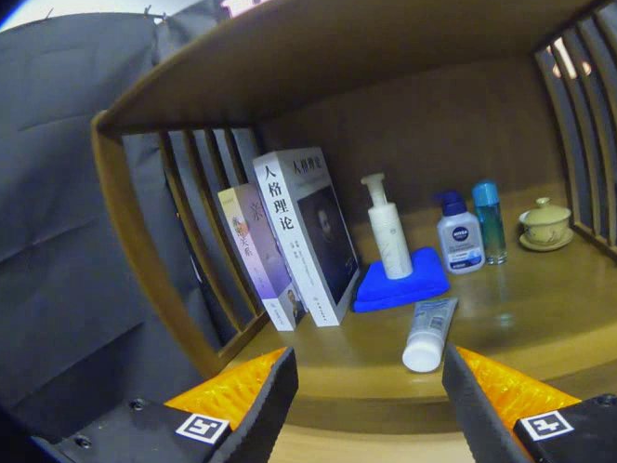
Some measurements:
| the spot at x=225, y=70 range from camera | 0.27 metres. |
| nearest to cam (the spot at x=536, y=33|the spot at x=220, y=339) | The spot at x=536, y=33. |
| the spot at x=126, y=311 distance from viewpoint | 0.76 metres. |
| sensor-to-spot at x=591, y=113 distance | 0.21 metres. |
| the spot at x=243, y=189 distance to camera | 0.39 metres. |
| depth at the spot at x=563, y=55 | 0.22 metres. |
